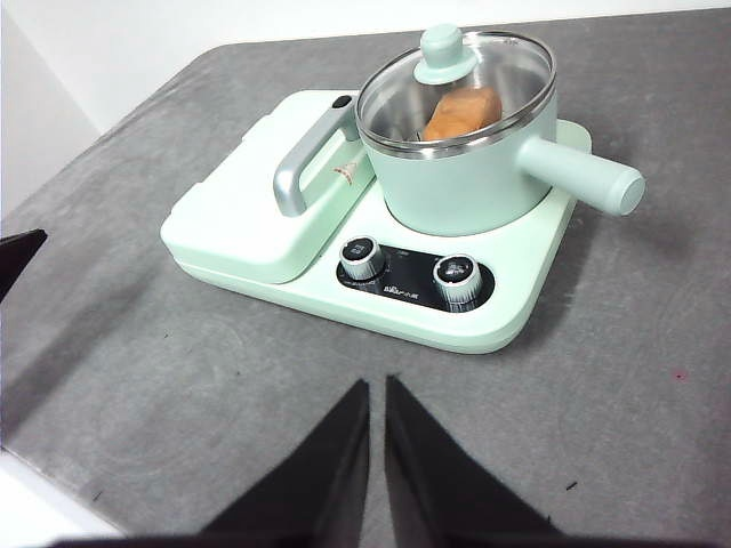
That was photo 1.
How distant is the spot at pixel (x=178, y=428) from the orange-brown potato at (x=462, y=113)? Roughly 13.7 in in a straight line.
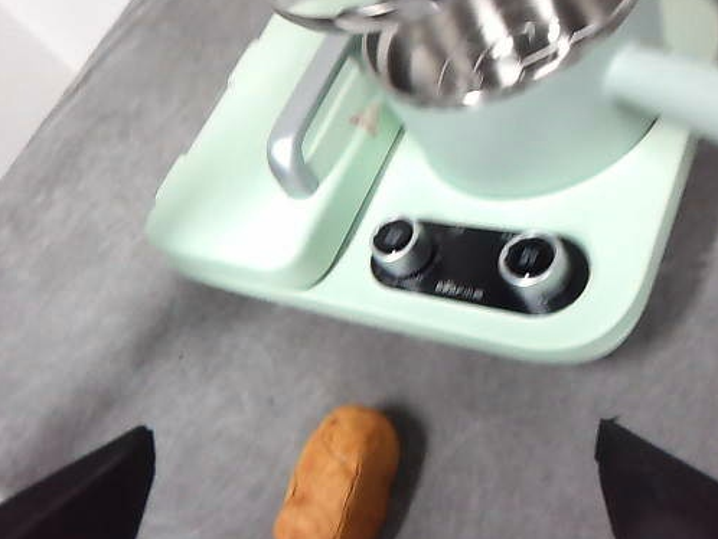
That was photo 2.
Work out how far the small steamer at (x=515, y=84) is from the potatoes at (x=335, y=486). 8.8 in or so.
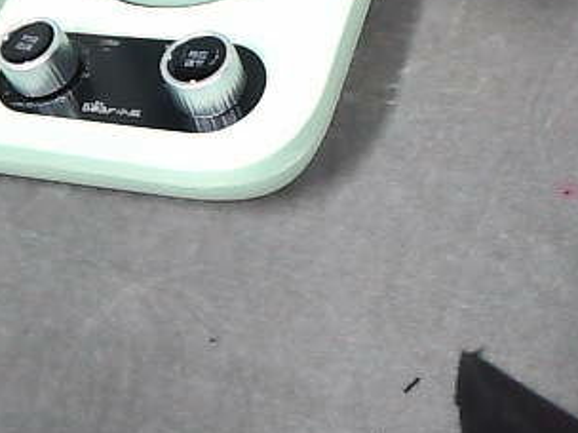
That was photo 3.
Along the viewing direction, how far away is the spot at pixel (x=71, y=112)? The spot at pixel (x=71, y=112) sits about 14.9 in away.
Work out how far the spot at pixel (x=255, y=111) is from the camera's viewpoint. Maybe 14.0 in.
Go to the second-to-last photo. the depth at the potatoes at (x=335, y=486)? I'd estimate 13.6 in.
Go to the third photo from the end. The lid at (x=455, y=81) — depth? The depth is 14.9 in.
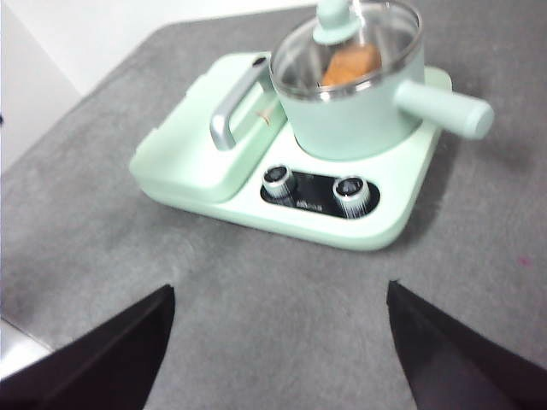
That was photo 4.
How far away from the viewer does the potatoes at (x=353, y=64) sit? It's roughly 14.8 in from the lens.
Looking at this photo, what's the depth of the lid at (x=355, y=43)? Depth: 15.3 in.
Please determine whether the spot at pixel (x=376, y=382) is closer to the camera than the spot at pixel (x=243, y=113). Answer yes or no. Yes
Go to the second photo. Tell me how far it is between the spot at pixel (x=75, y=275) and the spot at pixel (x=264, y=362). Around 11.4 in.
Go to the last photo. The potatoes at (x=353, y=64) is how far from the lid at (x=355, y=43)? 1.2 in or so.
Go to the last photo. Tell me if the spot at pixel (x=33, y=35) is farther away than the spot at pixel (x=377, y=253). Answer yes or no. Yes
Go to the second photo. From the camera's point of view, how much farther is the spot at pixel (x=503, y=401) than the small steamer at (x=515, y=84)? Something like 2.8 in.
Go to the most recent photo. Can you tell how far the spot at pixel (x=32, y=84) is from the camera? The spot at pixel (x=32, y=84) sits about 57.8 in away.
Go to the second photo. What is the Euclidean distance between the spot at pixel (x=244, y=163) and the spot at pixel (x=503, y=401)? Around 9.6 in.
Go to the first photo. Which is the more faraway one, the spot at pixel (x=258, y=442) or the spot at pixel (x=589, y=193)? It's the spot at pixel (x=258, y=442).
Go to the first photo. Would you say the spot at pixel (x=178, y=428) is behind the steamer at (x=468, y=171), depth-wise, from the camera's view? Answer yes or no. Yes
